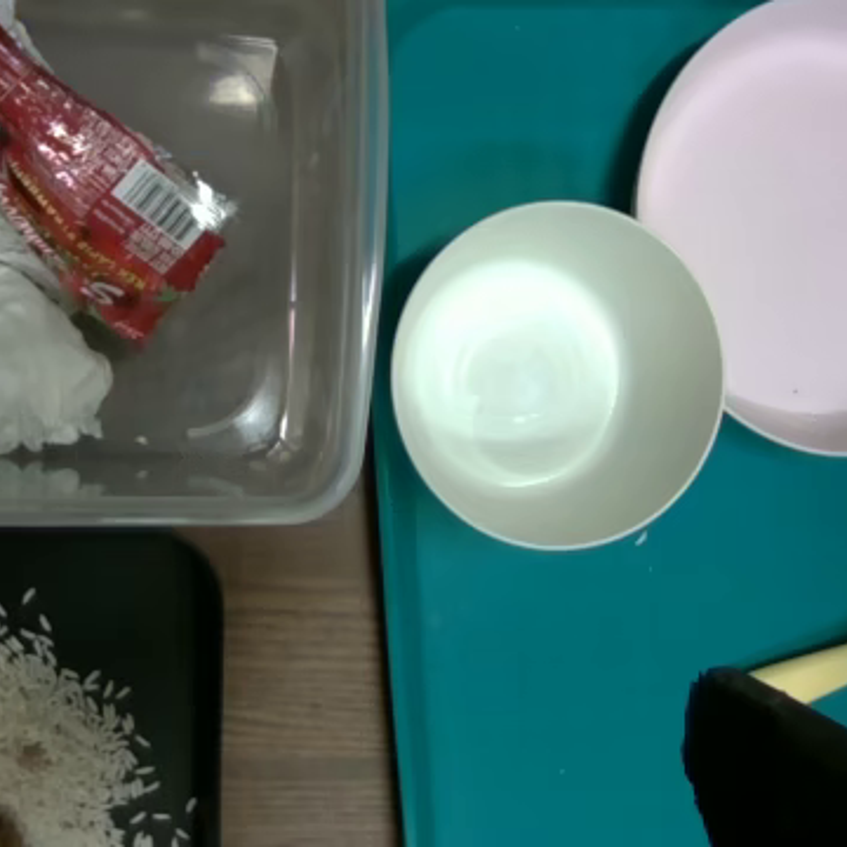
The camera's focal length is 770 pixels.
A curtain drawn sideways across the camera's view hides the red snack wrapper at 121,219 sooner than the small white cup at 554,365. Was it drawn from the right or left? Return JSON. -> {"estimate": "left"}
One statement says the small white cup at 554,365 is right of the image centre; another says it is left. Which should be accepted, the first or the second? Return JSON. -> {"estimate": "the first"}
